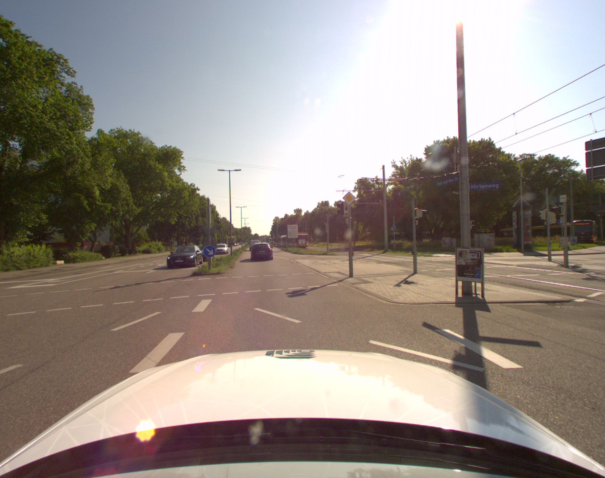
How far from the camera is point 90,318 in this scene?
607cm

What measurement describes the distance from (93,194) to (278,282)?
76.9ft

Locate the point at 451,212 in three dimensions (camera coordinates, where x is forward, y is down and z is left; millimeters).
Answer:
(54014, -4479, -25825)

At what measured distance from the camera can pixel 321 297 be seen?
7.82 m

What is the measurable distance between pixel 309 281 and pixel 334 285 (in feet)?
4.30

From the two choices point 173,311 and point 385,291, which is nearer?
point 173,311

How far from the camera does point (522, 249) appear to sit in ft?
98.3

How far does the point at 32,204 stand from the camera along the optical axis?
2100cm

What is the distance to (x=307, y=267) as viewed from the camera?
17.7 metres

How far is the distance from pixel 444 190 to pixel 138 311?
5291cm

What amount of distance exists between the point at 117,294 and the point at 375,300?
24.9 feet

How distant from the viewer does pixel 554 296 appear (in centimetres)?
809

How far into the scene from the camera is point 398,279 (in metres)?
11.7

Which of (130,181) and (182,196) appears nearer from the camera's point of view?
(130,181)

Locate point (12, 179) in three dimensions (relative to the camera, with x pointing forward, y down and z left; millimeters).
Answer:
(20367, -4226, 20823)

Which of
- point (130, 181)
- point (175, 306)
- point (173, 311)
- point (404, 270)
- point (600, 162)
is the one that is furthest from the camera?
point (130, 181)

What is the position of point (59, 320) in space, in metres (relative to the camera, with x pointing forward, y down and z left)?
(5.86, 1.64, 4.97)

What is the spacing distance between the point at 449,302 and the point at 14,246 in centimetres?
3035

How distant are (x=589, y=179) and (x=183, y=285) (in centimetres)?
2112

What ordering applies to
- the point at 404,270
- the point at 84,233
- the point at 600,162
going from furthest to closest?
the point at 84,233 > the point at 600,162 > the point at 404,270

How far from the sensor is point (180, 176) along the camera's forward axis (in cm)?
4971

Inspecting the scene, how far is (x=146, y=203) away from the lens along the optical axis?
4940 centimetres

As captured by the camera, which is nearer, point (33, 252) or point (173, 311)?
point (173, 311)
